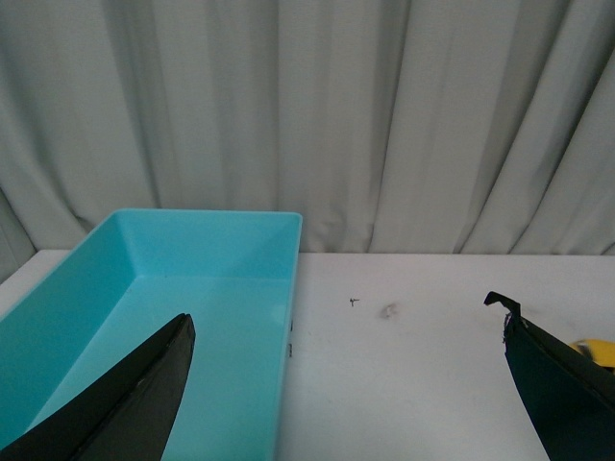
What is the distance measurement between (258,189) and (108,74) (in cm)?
21.8

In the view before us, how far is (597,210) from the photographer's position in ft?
1.755

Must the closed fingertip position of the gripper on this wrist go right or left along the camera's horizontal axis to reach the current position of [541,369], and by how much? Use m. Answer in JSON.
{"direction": "right", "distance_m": 0.043}

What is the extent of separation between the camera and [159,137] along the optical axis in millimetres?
481

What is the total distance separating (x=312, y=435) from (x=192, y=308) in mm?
220

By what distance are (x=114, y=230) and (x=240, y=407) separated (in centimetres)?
27.7

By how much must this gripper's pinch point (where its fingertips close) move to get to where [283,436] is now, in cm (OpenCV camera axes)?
(-3.0, 15.7, 23.8)

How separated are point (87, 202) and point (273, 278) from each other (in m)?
0.282

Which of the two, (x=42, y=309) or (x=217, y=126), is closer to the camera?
(x=42, y=309)

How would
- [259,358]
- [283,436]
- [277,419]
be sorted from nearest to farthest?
[277,419] < [283,436] < [259,358]

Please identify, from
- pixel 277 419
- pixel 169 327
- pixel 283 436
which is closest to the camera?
pixel 169 327

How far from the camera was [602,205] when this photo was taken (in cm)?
52.9

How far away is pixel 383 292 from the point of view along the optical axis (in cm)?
51.6

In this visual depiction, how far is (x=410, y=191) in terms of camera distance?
1.684ft

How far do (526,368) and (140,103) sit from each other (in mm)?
481

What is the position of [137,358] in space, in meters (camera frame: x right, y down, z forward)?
(-0.035, 0.025, 0.079)

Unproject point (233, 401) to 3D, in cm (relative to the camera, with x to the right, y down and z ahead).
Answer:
(-7.1, 15.9, 36.5)

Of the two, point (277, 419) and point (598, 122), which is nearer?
point (277, 419)

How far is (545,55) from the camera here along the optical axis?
43.5 cm

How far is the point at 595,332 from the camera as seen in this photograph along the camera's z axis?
0.459m

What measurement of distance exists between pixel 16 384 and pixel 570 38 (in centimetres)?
63.9

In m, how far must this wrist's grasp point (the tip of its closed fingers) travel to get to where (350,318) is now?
0.380

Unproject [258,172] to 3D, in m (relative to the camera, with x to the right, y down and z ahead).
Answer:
(-0.065, -0.084, 0.506)

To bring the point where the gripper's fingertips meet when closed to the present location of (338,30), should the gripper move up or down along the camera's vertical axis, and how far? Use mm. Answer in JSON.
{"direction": "up", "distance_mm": 238}

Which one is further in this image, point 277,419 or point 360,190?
point 360,190

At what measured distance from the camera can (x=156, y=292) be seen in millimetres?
506

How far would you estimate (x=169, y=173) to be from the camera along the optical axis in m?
0.508
